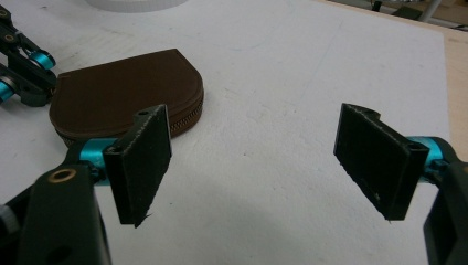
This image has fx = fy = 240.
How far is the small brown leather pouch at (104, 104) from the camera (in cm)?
15.8
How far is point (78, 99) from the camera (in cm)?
16.5
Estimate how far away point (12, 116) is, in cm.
19.0
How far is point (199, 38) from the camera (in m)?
0.29
